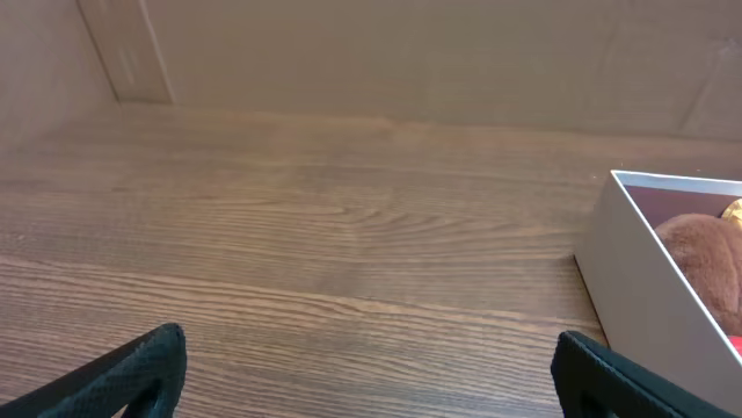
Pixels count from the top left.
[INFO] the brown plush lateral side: Right
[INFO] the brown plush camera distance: 25.1 cm
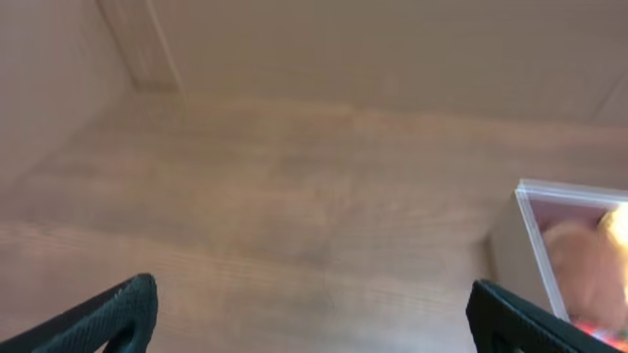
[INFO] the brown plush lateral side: Right
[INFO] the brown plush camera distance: 29.0 cm
